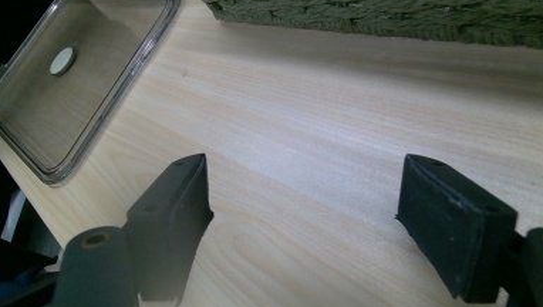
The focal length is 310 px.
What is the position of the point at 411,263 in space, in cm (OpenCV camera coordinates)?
(5.1, 4.1, 11.2)

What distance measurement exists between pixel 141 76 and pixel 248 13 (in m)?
0.112

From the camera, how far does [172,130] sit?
21.0 centimetres

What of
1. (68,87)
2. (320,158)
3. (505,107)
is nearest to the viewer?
(505,107)

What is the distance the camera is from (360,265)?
12.0 cm

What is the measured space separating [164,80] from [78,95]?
117 mm

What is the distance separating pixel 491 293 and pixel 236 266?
10.5cm

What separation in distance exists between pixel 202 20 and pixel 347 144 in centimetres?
17.1

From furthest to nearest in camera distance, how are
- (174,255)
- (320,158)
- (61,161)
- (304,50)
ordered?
(61,161) → (304,50) → (320,158) → (174,255)

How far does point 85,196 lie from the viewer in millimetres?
228

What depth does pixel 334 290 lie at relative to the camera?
4.77 inches

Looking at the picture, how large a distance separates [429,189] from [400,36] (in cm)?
9.9

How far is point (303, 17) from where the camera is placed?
176 mm

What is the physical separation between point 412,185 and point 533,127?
61 mm

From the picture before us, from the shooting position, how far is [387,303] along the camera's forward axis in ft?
0.364

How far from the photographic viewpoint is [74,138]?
0.266 meters

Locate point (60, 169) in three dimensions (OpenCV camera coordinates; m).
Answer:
(-0.171, 0.013, 0.251)

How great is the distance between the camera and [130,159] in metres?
0.220

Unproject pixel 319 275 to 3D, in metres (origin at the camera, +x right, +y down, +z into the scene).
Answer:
(0.020, 0.050, 0.127)

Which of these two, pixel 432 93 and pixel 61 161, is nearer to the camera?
pixel 432 93

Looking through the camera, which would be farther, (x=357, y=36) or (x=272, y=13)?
(x=272, y=13)

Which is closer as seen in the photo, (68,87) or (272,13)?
(272,13)

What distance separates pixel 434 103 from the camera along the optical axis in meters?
0.131
